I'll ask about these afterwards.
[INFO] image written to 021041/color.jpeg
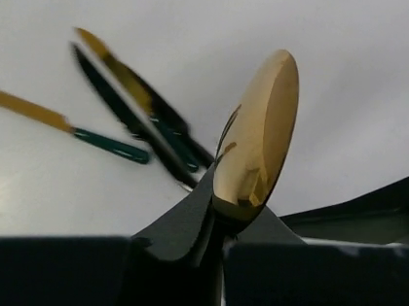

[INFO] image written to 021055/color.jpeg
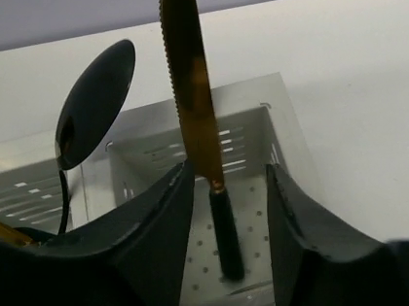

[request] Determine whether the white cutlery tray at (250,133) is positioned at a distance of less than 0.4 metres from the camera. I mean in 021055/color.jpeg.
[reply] yes
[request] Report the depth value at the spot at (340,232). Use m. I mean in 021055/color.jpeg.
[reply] 0.079 metres
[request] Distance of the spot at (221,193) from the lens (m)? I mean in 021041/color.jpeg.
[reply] 0.106 metres
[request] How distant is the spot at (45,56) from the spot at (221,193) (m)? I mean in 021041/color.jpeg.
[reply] 0.340 metres
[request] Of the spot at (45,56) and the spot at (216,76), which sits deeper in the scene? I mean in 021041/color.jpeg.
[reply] the spot at (216,76)
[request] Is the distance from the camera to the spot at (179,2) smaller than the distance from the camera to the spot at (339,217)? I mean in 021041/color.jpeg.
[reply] no
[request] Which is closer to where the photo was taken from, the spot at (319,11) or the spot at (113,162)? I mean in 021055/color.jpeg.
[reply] the spot at (113,162)
